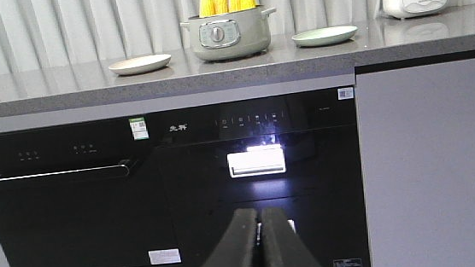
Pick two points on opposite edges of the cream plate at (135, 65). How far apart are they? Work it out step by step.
True size ≈ 17.5 cm
Opposite edges: (111, 70), (169, 59)
Apparent size = √((169 − 111)² + (70 − 59)²) = 59 px
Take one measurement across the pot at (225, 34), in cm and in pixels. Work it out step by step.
True size ≈ 23.4 cm
Opposite edges: (191, 41), (268, 27)
Apparent size = √((268 − 191)² + (41 − 27)²) = 78 px
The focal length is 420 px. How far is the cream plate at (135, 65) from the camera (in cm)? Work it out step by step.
Distance from the camera = focal length × true size ÷ apparent size = 420 × 17.5 ÷ 59 = 124.6 cm
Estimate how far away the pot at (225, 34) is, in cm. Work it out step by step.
Distance from the camera = focal length × true size ÷ apparent size = 420 × 23.4 ÷ 78 = 126.0 cm
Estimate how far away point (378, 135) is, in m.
1.152
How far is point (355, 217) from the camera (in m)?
1.252
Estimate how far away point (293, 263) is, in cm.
8.6
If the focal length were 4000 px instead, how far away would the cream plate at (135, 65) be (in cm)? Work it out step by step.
Distance from the camera = focal length × true size ÷ apparent size = 4000 × 17.5 ÷ 59 = 1186.4 cm
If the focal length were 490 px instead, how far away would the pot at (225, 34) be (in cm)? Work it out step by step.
Distance from the camera = focal length × true size ÷ apparent size = 490 × 23.4 ÷ 78 = 147.0 cm
